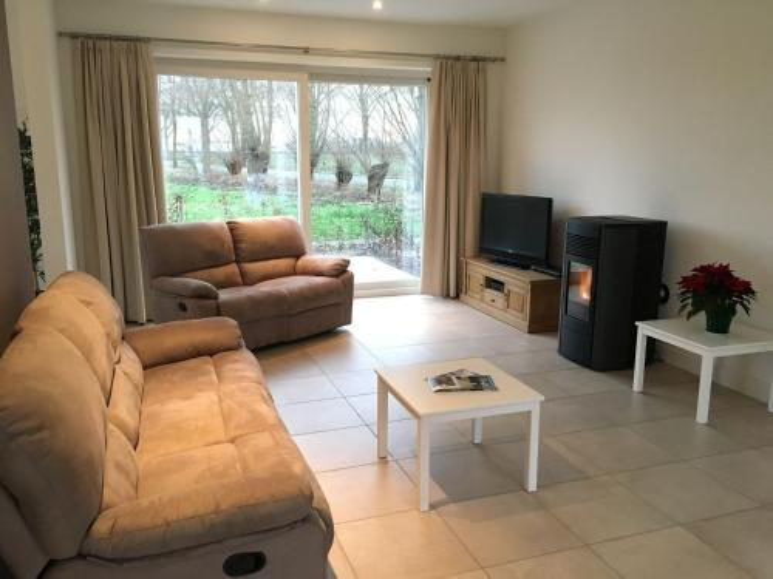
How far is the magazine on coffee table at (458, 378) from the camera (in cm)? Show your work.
Edges: (427, 381), (493, 379)
Physical size ≈ 29.5 cm
Size in pixels = √((493 − 427)² + (381 − 379)²) = 66 px
Focal length ≈ 650 px
Depth = focal length × physical size ÷ size in pixels = 650 × 29.5 ÷ 66 = 290.5 cm
